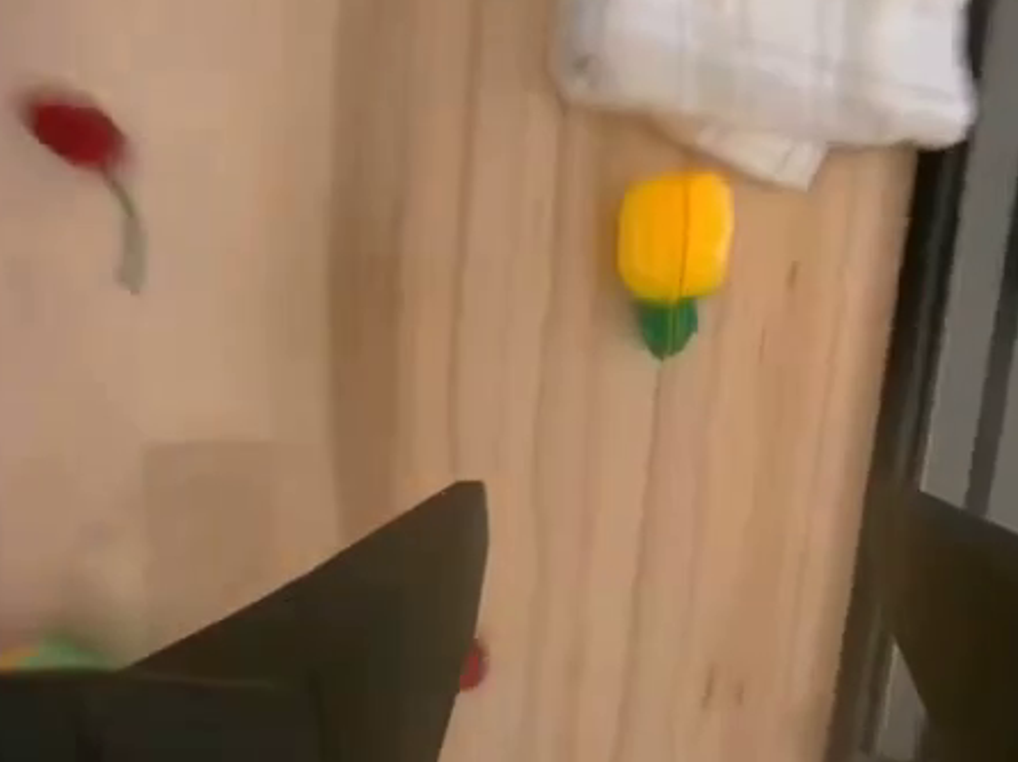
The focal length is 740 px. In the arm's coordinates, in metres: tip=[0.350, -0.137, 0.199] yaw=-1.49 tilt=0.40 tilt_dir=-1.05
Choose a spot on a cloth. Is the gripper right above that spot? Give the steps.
Cloth: at (785, 56)
Where the gripper would land: (458, 328)
Error right in the image ≈ 0.135 m
Error up in the image ≈ 0.111 m
Image right, in the arm's axes = (cos(yaw), sin(yaw)) = (cos(-1.49), sin(-1.49)) = (0.081, -0.997)
Image up, in the arm's axes = (-sin(yaw), cos(yaw)) = (0.997, 0.081)
Move = error right * image right + error up * image up = 0.135 * (0.081, -0.997) + 0.111 * (0.997, 0.081) = (0.122, -0.126) m
Goal = tip + move = (0.350, -0.137) + (0.122, -0.126) = (0.472, -0.263) m
Length of the move = sqrt(0.122^2 + (-0.126)^2) = 0.175 m
Lined up (within 0.02 m)? 0.175 >= 0.02, so no
